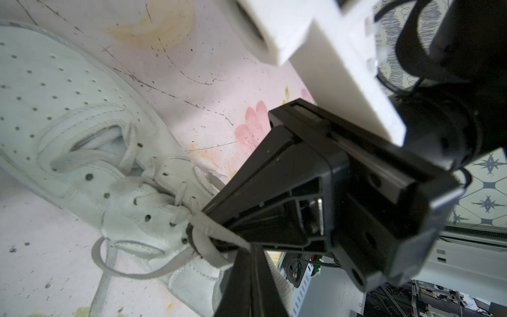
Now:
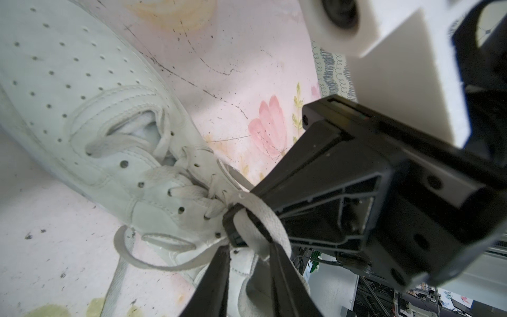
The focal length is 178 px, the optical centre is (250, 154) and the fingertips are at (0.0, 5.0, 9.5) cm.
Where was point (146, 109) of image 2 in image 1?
[112, 125]
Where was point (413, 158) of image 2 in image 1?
[358, 157]
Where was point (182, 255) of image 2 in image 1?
[154, 262]
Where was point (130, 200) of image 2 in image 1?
[98, 210]
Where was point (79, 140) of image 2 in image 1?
[45, 157]
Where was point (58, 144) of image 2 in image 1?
[26, 162]
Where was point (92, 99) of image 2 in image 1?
[58, 119]
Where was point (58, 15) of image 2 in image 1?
[25, 46]
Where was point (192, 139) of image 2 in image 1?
[166, 149]
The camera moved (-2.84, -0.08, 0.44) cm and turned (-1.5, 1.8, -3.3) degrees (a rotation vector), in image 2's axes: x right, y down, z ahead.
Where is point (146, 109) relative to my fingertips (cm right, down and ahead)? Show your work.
Same point in image 1: (112, 125)
Lens distortion: small
Without the rotation = (112, 125) rotated by (1.5, -1.8, 3.3) degrees = (104, 111)
Shift in x = 104 - 146 = -42 px
Pixels from centre = 104 - 250 = -146 px
Depth = (focal length * move right - pixels from centre * move ahead) / shift = (178 * (-2.84) - (-146) * 0.44) / (-42) = (-505.52 - (-64.24)) / (-42) = -441.28 / (-42) = 10.5 cm
Right of the camera ~ -6.1 cm
Down from the camera ~ -2.5 cm
From the fingertips = (right, down, depth) - fingertips = (-6.1, -2.5, 10.5) - (0.0, 5.0, 9.5) = (-6.1, -7.5, 1.0) cm
Between the fingers? no
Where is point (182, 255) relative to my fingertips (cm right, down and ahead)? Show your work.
Same point in image 1: (154, 262)
Lens distortion: small
Without the rotation = (154, 262) rotated by (1.5, -1.8, 3.3) degrees = (142, 252)
Shift in x = 142 - 182 = -40 px
Pixels from centre = 142 - 250 = -108 px
Depth = (focal length * move right - pixels from centre * move ahead) / shift = (178 * (-2.84) - (-108) * 0.44) / (-40) = (-505.52 - (-47.52)) / (-40) = -458 / (-40) = 11.4 cm
Right of the camera ~ -4.3 cm
Down from the camera ~ 6.1 cm
From the fingertips = (right, down, depth) - fingertips = (-4.3, 6.1, 11.4) - (0.0, 5.0, 9.5) = (-4.3, 1.1, 1.9) cm
Between the fingers? maybe
